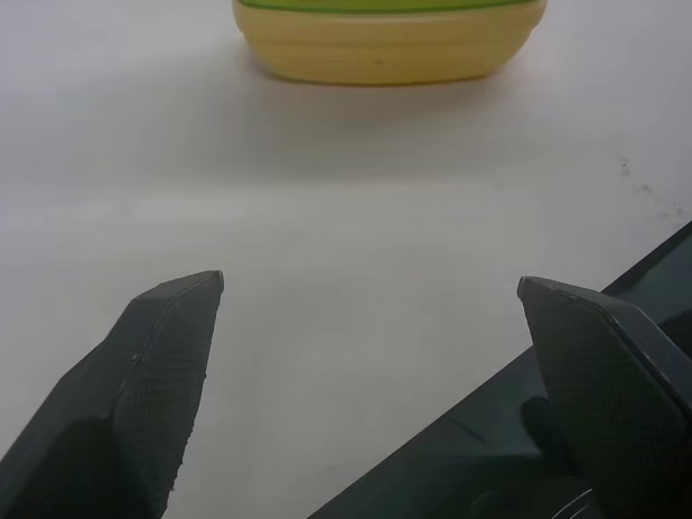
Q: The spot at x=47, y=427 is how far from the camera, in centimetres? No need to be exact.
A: About 6 cm
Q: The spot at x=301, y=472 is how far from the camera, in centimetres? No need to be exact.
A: About 11 cm
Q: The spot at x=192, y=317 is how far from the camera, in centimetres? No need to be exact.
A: About 8 cm
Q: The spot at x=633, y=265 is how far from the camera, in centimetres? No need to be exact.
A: About 15 cm
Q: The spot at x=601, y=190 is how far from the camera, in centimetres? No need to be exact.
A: About 17 cm
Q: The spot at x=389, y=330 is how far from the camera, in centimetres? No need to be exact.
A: About 13 cm
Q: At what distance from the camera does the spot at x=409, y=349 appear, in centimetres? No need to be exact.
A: About 13 cm
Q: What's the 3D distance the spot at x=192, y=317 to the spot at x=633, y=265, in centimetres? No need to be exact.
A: About 14 cm
